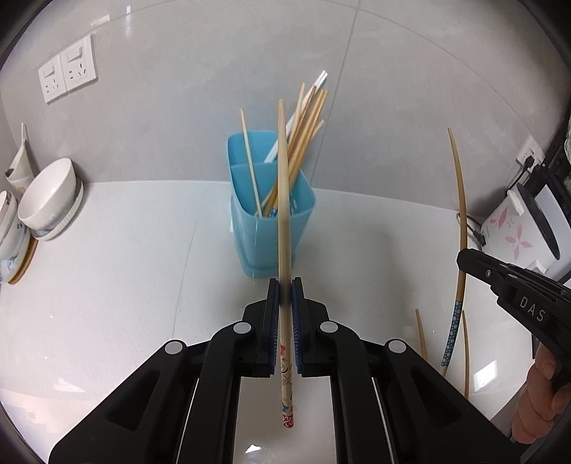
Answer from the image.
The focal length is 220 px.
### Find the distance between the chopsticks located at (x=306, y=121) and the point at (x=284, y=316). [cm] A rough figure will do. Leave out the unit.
22

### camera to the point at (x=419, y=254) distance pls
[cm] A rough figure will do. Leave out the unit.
37

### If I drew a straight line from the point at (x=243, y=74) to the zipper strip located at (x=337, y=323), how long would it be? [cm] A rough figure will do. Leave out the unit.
not in the image

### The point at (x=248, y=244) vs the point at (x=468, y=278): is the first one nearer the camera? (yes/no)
yes

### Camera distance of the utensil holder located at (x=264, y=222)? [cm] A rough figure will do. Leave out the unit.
20

